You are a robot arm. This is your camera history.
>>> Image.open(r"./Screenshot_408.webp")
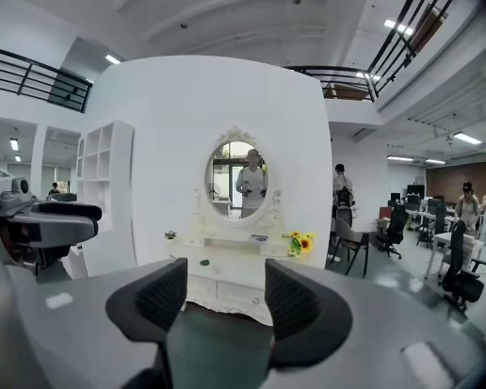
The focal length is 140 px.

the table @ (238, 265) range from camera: 763 mm
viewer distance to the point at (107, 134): 1085 mm
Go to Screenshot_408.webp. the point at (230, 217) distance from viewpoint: 1039 mm
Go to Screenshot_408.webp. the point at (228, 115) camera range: 1002 mm
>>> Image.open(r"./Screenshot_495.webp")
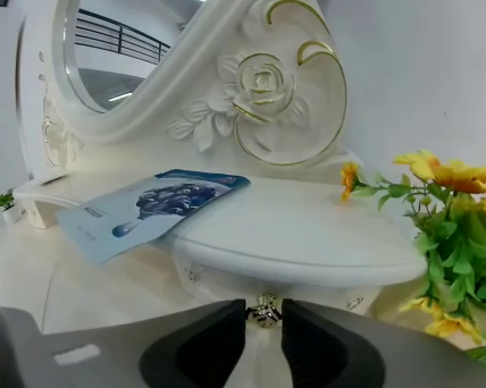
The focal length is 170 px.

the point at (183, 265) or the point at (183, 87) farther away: the point at (183, 87)
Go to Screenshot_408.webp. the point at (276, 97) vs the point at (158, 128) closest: the point at (276, 97)
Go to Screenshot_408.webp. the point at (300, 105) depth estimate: 926 mm
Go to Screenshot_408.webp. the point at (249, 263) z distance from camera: 783 mm
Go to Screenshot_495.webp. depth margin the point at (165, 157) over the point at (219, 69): 60 mm
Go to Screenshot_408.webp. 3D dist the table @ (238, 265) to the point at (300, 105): 1157 mm
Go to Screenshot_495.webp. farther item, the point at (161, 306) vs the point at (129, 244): the point at (161, 306)
